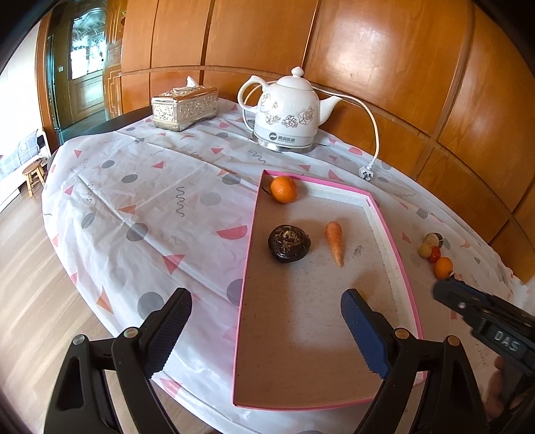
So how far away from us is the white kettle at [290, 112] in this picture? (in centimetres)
That's 36.4 cm.

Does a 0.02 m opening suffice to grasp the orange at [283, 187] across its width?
nope

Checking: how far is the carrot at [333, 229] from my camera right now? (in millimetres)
The depth is 248 mm.

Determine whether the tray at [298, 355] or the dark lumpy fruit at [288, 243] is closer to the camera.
The nearer one is the tray.

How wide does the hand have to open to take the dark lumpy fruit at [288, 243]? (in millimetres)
roughly 43 mm

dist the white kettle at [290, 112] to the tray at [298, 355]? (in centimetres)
Around 41.0 cm, point to point.

